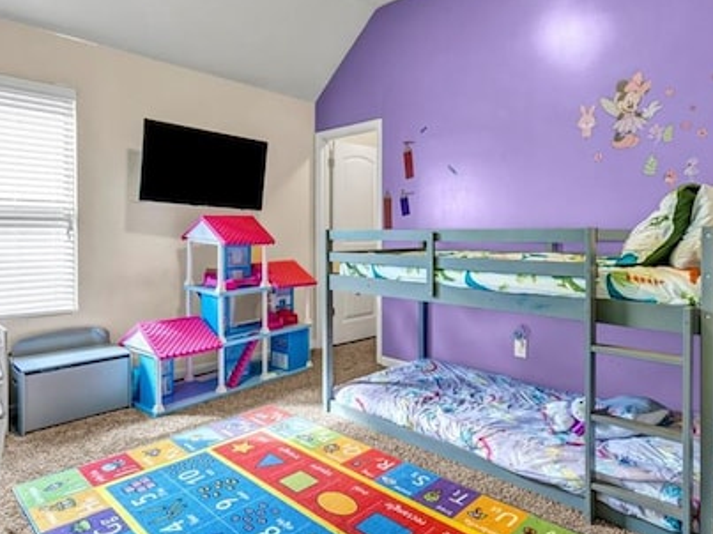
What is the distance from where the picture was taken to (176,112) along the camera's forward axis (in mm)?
3507

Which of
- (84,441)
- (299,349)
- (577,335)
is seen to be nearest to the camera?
(84,441)

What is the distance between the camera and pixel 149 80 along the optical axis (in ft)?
11.0

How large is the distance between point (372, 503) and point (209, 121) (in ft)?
9.53

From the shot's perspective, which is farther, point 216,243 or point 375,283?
point 216,243

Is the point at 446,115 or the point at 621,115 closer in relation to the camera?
the point at 621,115

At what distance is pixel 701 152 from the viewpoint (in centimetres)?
254

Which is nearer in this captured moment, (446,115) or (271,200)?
(446,115)

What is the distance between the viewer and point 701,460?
1.75m

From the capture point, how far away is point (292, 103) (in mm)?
4272

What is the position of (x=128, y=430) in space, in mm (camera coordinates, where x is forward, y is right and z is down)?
(2700, -1244, 882)

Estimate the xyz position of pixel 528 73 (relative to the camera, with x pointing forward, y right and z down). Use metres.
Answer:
(3.12, 1.08, -1.23)

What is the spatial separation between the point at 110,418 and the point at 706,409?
2870 millimetres

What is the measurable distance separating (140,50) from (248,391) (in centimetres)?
244

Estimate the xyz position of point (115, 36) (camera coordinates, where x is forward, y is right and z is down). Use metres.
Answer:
(3.10, -1.57, -1.51)

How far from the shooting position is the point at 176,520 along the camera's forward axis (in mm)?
1878

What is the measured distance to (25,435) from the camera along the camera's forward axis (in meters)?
2.59

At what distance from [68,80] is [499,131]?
9.11 ft

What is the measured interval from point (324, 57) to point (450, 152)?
1435 millimetres

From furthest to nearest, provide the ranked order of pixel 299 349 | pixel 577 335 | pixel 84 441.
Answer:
1. pixel 299 349
2. pixel 577 335
3. pixel 84 441

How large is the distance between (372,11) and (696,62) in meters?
2.36

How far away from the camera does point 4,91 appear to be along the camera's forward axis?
273 centimetres

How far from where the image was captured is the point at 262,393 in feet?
11.0
